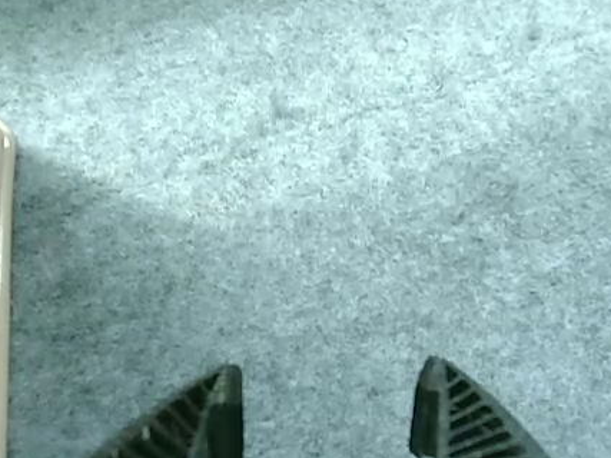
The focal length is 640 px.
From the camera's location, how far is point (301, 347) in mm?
218

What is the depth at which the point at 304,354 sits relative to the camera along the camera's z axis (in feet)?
0.71

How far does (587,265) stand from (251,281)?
0.415ft

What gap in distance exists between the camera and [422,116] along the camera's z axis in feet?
0.90

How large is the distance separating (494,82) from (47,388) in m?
0.22

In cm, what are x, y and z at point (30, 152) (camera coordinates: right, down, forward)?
(-10.3, -2.9, 24.3)

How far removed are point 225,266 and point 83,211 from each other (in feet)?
0.18

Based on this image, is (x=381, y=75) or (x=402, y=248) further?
(x=381, y=75)

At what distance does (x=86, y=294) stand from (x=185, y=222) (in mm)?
44

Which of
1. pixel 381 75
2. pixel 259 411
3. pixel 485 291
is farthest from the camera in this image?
pixel 381 75

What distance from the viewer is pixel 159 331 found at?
8.36 inches

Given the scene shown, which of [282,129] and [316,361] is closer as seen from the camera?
[316,361]

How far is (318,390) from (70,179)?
0.12 m

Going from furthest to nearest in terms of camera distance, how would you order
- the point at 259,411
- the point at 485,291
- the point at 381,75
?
the point at 381,75, the point at 485,291, the point at 259,411

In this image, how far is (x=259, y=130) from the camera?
0.26m

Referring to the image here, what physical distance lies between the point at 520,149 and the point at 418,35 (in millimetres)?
72

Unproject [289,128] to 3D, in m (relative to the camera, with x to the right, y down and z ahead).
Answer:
(-0.006, -0.041, 0.265)

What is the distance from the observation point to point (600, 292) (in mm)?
239

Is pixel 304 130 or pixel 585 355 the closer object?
pixel 585 355

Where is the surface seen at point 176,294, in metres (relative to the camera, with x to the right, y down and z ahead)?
(-0.044, 0.022, 0.220)

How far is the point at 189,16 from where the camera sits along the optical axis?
290 mm

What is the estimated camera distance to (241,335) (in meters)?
0.21

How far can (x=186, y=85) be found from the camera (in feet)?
0.89
